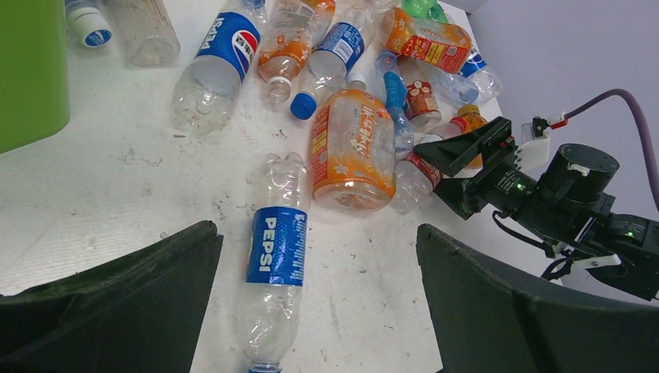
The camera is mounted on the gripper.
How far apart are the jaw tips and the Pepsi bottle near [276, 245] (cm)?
I estimate 18.8 cm.
